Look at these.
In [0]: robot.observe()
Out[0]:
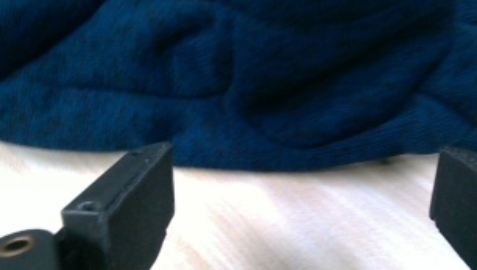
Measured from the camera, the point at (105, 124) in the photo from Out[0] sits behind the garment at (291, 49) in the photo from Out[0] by 29 mm.
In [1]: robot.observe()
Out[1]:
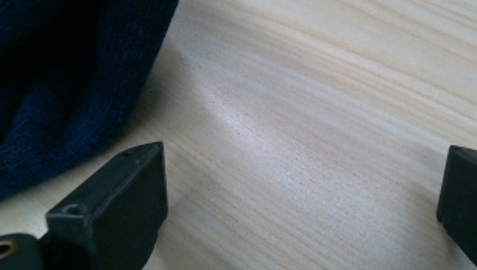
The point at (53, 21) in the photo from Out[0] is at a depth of 153 mm.
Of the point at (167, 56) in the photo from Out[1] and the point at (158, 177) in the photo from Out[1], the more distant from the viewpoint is the point at (167, 56) in the photo from Out[1].
